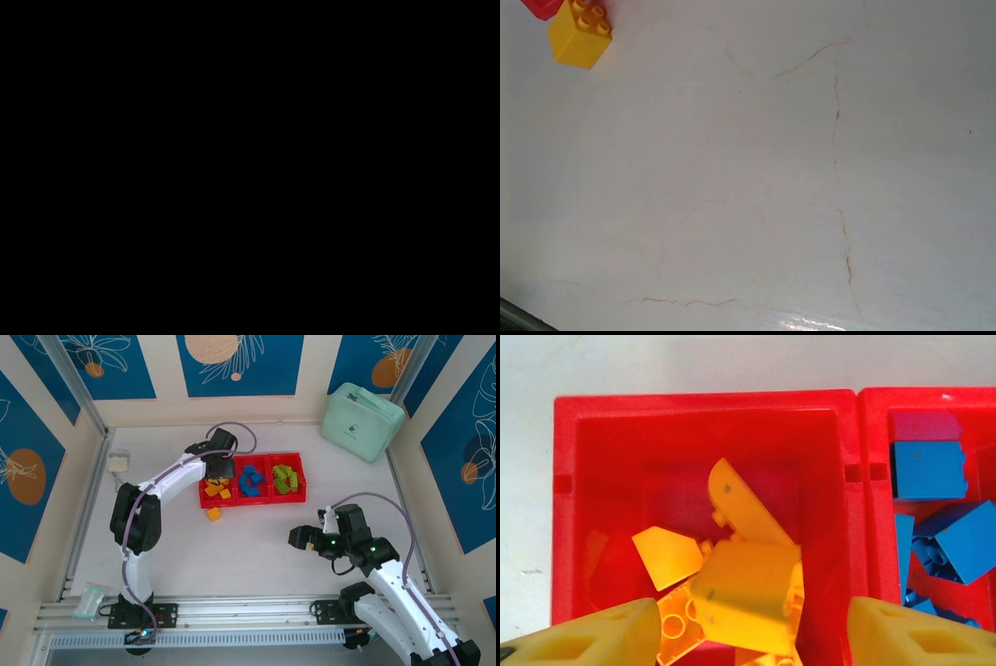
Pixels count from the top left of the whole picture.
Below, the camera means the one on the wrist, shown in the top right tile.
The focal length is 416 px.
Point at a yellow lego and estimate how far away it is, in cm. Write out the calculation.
Position in the image: (579, 32)
Endpoints: (549, 26), (610, 41)
Size in pixels = sqrt((610 - 549)^2 + (41 - 26)^2) = 63 px
True size ≈ 5.0 cm
Distance = focal length * true size / size in pixels = 416 * 5.0 / 63 = 33.0 cm
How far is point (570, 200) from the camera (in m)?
0.387
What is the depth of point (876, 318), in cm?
19.6
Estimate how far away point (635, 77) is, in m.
0.311
